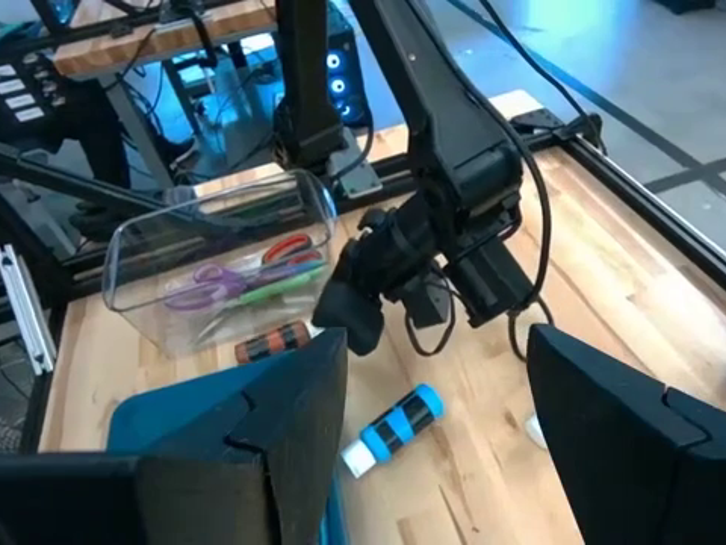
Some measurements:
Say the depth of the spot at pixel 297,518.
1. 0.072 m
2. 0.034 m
1. 0.072 m

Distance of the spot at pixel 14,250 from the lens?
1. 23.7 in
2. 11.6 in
1. 23.7 in

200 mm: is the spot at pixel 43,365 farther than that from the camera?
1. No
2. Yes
2. Yes

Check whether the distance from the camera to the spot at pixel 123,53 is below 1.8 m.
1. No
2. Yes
2. Yes

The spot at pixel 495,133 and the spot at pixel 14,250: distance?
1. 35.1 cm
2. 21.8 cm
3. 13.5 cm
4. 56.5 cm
4. 56.5 cm

